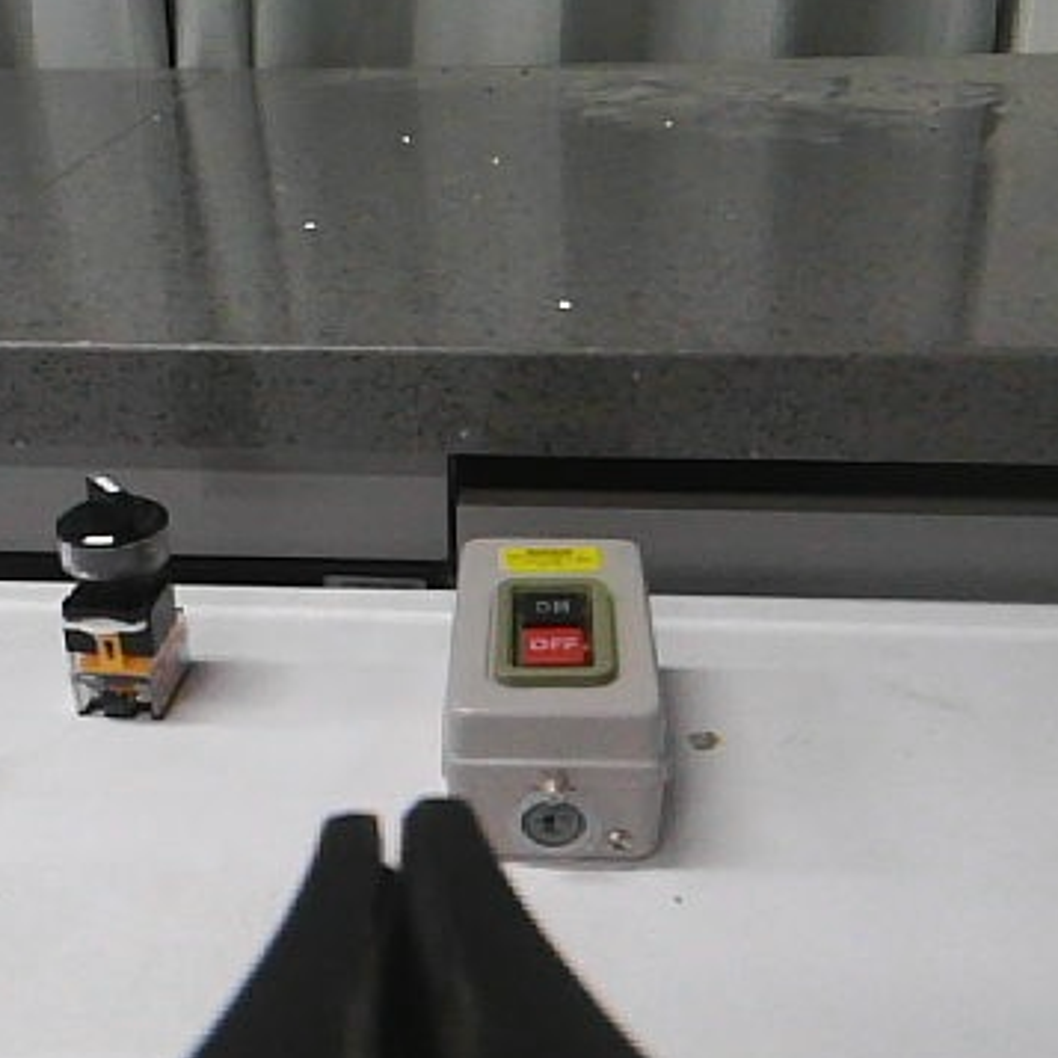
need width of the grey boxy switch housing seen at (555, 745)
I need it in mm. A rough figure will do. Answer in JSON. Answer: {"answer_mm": 56}
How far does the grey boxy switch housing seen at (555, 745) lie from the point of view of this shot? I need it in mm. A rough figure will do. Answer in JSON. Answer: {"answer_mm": 377}
